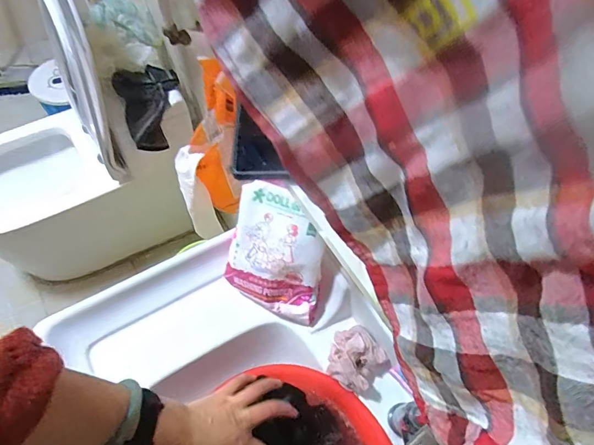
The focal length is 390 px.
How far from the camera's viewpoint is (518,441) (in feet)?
0.580

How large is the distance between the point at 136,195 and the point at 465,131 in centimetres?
112.5

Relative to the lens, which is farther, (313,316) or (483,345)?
(313,316)

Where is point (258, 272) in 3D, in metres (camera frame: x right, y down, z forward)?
(-0.061, 0.078, 0.617)

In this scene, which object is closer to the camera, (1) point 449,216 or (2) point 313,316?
(1) point 449,216

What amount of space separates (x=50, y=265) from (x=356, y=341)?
1.109 metres

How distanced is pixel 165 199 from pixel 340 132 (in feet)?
3.542

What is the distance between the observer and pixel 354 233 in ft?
0.801

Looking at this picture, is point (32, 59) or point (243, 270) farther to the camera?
point (32, 59)

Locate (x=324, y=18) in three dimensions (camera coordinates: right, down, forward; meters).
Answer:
(0.012, -0.093, 0.179)

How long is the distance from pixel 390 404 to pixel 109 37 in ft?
3.255

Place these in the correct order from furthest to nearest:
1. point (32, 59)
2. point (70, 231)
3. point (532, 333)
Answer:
point (32, 59), point (70, 231), point (532, 333)

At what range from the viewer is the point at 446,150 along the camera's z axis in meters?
0.174

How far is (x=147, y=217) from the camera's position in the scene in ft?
4.089

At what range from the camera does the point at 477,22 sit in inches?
5.77

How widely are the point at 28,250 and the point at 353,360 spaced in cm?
106.1

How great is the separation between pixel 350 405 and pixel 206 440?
264 millimetres

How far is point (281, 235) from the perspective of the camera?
0.595 m

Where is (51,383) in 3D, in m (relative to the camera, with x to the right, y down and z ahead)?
(-0.193, 0.126, 0.309)

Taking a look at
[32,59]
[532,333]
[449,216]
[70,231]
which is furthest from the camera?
[32,59]

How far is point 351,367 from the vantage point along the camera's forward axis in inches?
22.92

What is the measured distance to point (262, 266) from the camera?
0.614 meters

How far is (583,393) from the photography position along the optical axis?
140 mm
